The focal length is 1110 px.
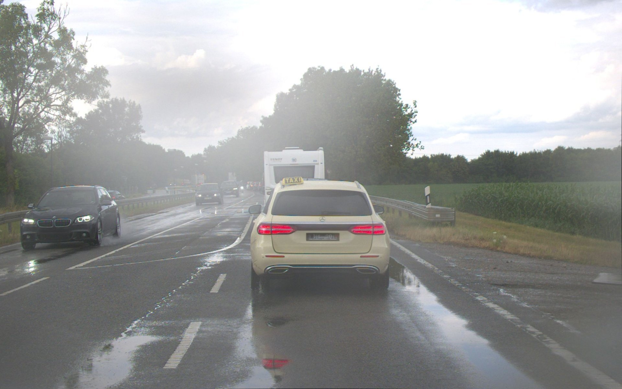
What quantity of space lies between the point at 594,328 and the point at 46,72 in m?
47.5

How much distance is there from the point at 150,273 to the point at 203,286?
2581mm

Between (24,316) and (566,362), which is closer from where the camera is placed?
(566,362)

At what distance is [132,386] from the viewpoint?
8.04 m

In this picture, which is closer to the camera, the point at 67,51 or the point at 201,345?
the point at 201,345

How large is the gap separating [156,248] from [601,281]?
413 inches

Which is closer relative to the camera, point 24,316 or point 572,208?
point 24,316

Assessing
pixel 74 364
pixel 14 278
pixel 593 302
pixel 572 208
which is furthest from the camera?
pixel 572 208

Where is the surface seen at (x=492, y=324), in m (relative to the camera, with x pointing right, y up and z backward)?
(1.87, -1.35, -11.30)

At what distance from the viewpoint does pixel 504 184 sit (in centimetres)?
6307

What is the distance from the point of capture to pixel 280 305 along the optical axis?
1370 cm

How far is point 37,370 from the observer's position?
8793 mm

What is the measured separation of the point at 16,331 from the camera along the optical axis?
11.0m

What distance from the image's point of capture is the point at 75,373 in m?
8.58

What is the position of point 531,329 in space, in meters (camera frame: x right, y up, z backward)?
(2.19, -1.36, -10.95)

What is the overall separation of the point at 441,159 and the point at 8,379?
69.1 feet

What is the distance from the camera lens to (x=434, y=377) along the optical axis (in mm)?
8406

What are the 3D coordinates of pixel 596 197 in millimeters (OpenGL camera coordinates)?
(10173, -247, -39195)

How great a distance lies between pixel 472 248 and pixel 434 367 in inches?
590

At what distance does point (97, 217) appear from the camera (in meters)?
27.1

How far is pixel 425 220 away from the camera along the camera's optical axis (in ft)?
101

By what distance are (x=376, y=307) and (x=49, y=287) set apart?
5525 millimetres

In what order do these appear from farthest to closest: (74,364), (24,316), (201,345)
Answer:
1. (24,316)
2. (201,345)
3. (74,364)
